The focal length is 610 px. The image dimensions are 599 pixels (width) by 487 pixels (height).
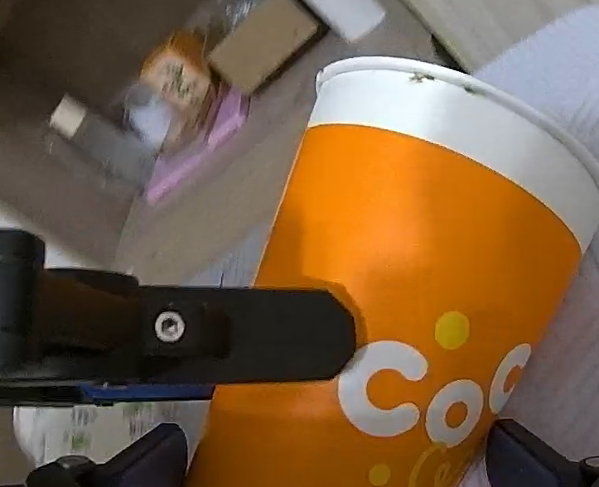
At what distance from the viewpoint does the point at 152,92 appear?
789 mm

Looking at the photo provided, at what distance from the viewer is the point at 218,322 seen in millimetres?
106

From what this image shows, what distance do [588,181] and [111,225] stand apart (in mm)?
730

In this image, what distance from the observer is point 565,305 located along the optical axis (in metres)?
0.163

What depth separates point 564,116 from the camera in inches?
8.09

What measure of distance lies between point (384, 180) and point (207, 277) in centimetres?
23.0

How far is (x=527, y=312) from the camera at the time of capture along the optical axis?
11.9 centimetres

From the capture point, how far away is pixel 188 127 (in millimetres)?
712

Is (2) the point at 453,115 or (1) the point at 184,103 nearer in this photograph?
(2) the point at 453,115

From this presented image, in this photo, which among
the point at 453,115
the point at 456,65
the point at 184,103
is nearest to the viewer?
the point at 453,115

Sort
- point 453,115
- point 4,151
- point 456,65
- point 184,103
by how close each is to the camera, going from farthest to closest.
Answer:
point 184,103, point 4,151, point 456,65, point 453,115

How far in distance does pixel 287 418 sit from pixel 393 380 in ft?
0.072

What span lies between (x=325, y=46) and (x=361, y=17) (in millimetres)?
64

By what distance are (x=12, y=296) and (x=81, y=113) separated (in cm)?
74.7

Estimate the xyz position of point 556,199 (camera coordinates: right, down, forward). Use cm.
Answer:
(5.1, -1.0, 11.7)

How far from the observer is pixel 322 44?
0.633 m

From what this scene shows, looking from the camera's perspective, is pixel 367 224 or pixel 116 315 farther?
pixel 367 224

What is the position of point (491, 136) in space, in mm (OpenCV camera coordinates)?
(36, -21, 112)

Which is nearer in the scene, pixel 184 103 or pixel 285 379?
pixel 285 379

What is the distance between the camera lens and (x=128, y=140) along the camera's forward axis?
0.801 meters

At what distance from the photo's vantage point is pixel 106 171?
2.659 ft

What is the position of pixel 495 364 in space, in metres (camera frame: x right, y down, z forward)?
(0.040, 0.024, 0.119)

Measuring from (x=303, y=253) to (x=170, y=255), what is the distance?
0.530m
